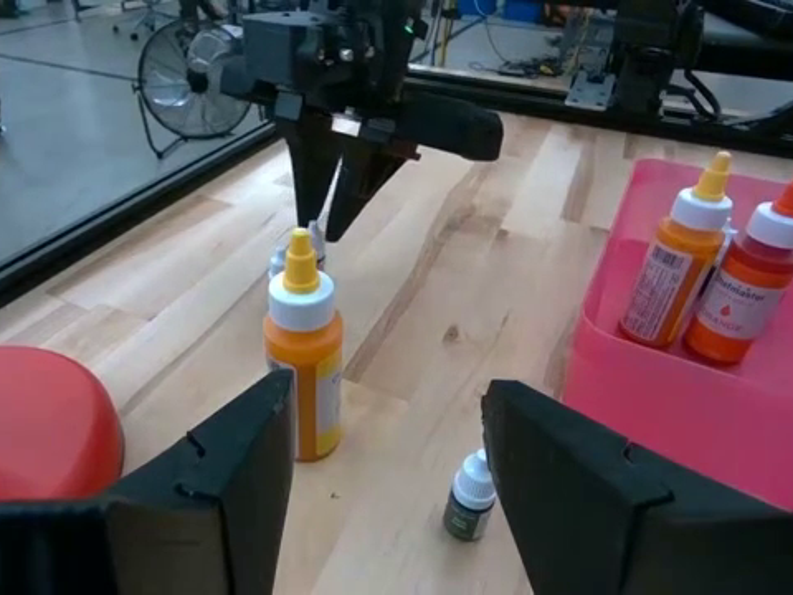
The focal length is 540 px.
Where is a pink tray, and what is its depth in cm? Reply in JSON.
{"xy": [762, 422], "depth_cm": 24.4}
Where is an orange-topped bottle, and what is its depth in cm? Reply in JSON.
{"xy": [765, 253], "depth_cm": 29.5}
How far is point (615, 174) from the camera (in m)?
0.589
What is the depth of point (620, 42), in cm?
61.9
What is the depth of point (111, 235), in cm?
45.1
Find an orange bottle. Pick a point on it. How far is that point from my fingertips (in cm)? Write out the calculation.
Where the fingertips would meet: at (396, 396), depth: about 11.0 cm
Orange bottle: at (303, 321), depth: about 22.1 cm
Ahead = object depth - fingertip depth = 22.1 - 11.0 = 11.1 cm
Right of the fingertips: about -2.8 cm
Down from the fingertips: about -1.1 cm
Distance = sqrt(ahead^2 + right^2 + down^2) = sqrt(11.1^2 + (-2.8)^2 + (-1.1)^2) = 11.5 cm
